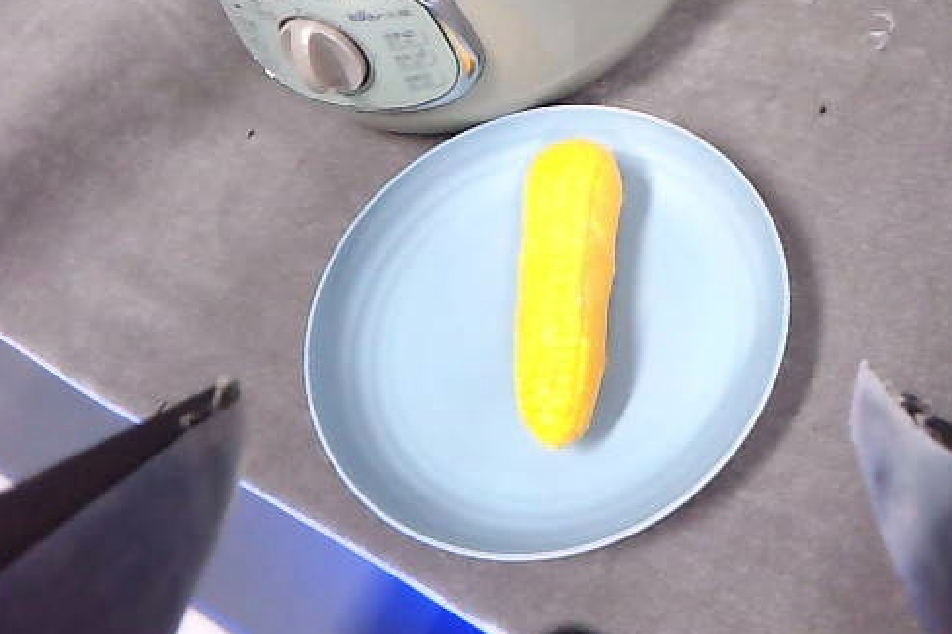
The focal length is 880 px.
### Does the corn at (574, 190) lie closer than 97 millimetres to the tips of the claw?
no

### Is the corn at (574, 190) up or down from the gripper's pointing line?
down

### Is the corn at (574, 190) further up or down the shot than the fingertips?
up

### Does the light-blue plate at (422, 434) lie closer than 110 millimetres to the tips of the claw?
no

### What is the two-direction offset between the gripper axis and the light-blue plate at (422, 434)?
55 millimetres left, 136 millimetres down

